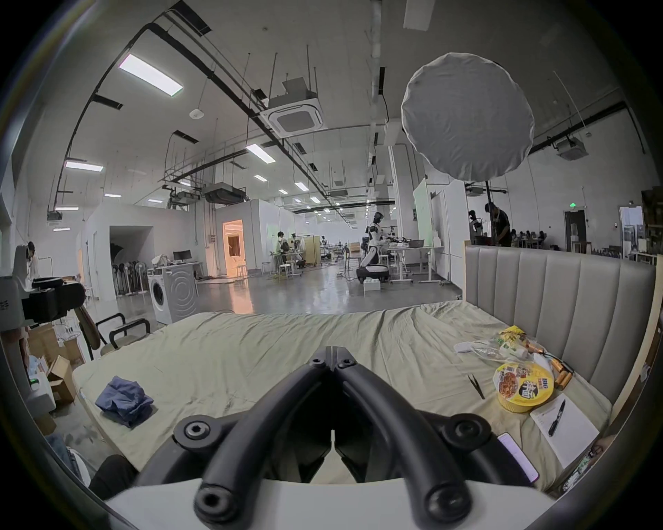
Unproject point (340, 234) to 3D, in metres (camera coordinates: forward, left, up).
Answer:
(7.329, -0.324, 1.176)

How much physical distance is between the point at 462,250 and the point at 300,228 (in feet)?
22.595

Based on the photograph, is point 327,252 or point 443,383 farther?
point 327,252

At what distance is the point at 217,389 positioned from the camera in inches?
18.72

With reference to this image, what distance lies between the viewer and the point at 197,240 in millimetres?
6665

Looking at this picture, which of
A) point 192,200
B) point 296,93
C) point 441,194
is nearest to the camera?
point 296,93

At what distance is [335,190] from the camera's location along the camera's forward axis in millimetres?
7567

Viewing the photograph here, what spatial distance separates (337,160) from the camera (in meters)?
7.560

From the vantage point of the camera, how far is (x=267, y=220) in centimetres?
740.2

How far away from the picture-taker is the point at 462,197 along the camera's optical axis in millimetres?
2264

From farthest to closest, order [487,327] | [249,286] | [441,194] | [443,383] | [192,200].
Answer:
1. [192,200]
2. [249,286]
3. [441,194]
4. [487,327]
5. [443,383]

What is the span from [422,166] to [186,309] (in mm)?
7151

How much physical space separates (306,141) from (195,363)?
780.1 centimetres

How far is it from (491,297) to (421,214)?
12.306 ft

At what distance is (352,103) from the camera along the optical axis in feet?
14.708

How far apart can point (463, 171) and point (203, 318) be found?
6.677ft

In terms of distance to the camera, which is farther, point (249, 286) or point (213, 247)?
point (213, 247)

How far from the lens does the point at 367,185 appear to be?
7212 millimetres

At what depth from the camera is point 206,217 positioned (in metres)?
6.733

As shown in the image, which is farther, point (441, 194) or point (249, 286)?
point (249, 286)

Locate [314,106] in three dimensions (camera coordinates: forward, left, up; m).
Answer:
(2.573, 0.289, 2.646)

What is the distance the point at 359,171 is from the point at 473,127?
7440mm

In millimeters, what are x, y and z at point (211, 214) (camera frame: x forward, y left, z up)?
(7013, 5000, 2130)
